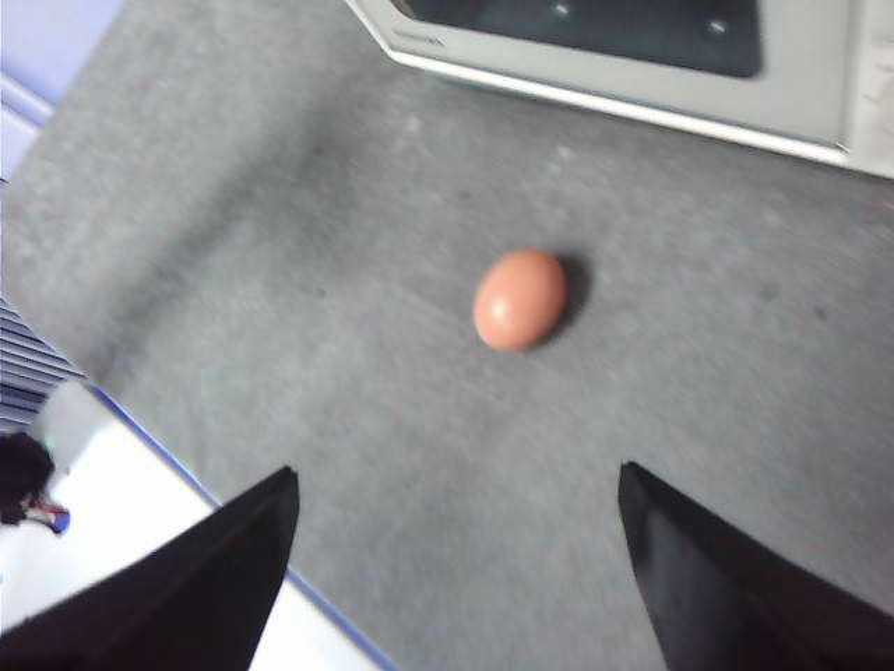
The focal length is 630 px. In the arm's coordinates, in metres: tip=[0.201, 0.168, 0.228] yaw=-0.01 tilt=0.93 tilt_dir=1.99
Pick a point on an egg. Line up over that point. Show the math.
Egg: at (520, 297)
Going straight down, the gripper lands at: (673, 574)
Offset right in the image ~ -0.050 m
Offset up in the image ~ 0.133 m
Image right, in the arm's axes = (cos(yaw), sin(yaw)) = (cos(-0.01), sin(-0.01)) = (1.000, -0.010)
Image up, in the arm's axes = (-sin(yaw), cos(yaw)) = (0.010, 1.000)
Move = offset right * image right + offset up * image up = -0.050 * (1.000, -0.010) + 0.133 * (0.010, 1.000) = (-0.049, 0.134) m
Target = tip + move = (0.201, 0.168) + (-0.049, 0.134) = (0.152, 0.302) m
Distance to move = sqrt((-0.049)**2 + 0.134**2) = 0.143 m
Lined up to begin with (within 0.02 m)? 0.143 >= 0.02, so no
